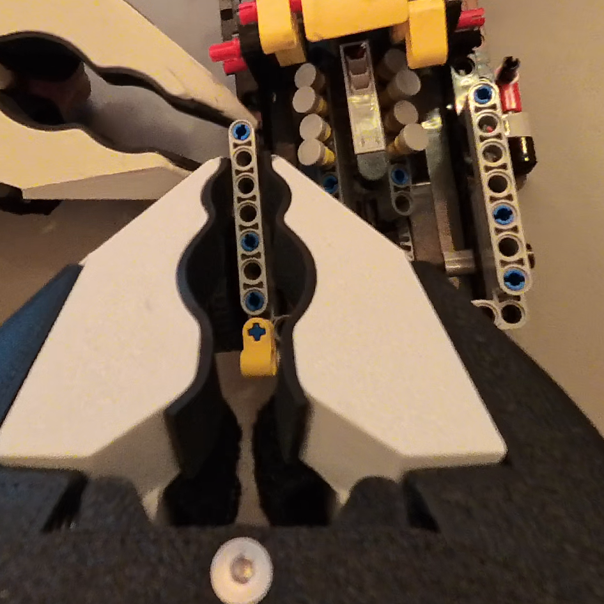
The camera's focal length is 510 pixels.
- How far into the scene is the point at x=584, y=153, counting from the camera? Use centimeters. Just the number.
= 17
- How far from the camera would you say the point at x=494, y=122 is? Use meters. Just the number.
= 0.14
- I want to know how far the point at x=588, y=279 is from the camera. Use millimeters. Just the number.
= 165
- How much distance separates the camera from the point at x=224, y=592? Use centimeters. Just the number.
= 5
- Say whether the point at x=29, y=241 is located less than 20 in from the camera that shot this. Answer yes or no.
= Yes
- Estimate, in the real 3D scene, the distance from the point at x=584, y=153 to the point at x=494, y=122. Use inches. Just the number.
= 2
